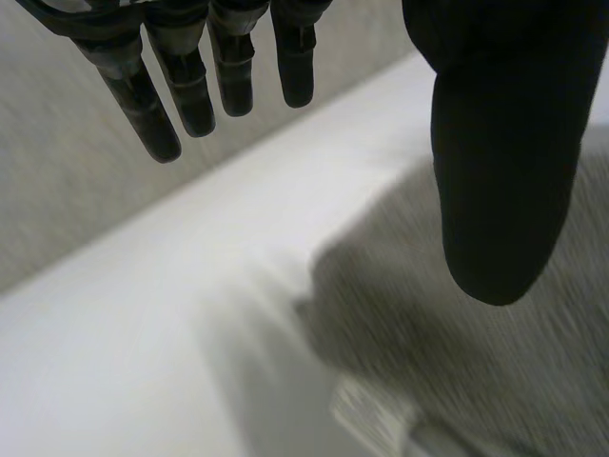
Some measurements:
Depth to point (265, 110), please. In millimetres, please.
roughly 686 mm

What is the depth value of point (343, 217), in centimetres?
roughly 41.2 cm

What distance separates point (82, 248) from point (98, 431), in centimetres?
roughly 37.8 cm

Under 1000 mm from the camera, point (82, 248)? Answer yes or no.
yes

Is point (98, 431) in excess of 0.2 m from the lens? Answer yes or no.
yes

